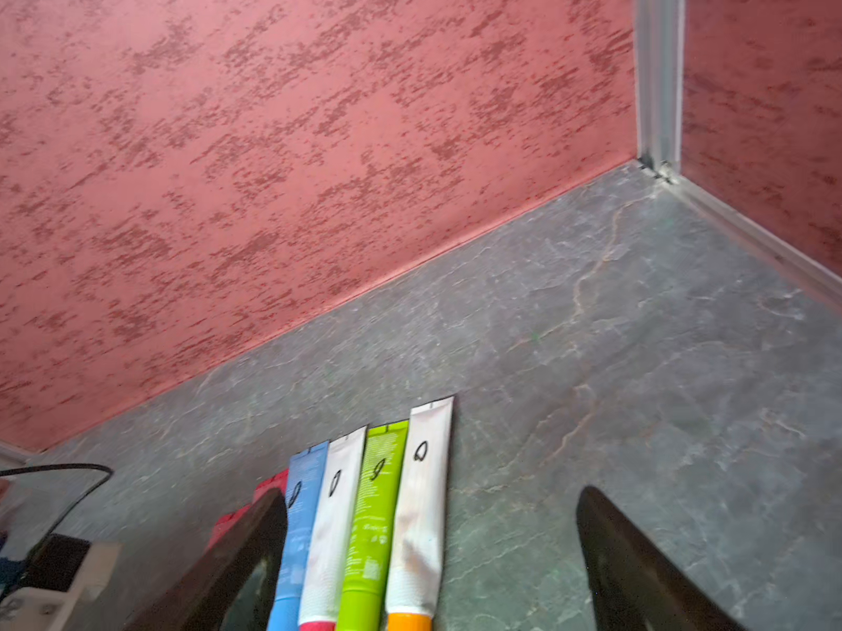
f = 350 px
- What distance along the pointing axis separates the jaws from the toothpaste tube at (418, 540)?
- 9.7 centimeters
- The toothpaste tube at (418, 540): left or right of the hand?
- left
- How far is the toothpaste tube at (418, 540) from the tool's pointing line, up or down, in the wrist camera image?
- down 16.4 centimeters
